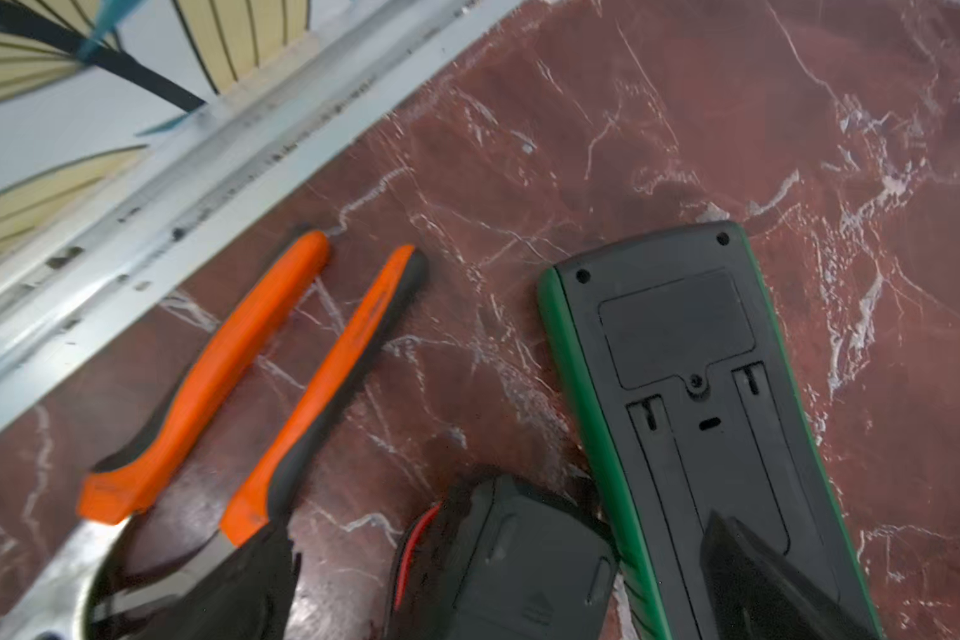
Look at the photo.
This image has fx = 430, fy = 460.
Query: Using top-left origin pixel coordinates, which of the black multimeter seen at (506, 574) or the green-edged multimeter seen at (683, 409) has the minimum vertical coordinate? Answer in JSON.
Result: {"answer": "the green-edged multimeter"}
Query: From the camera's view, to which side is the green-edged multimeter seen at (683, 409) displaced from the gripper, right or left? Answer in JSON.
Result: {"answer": "right"}
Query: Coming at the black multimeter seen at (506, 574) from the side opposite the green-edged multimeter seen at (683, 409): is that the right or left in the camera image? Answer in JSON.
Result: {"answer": "left"}
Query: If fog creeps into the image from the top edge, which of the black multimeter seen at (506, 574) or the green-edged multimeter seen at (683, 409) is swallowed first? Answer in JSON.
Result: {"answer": "the green-edged multimeter"}
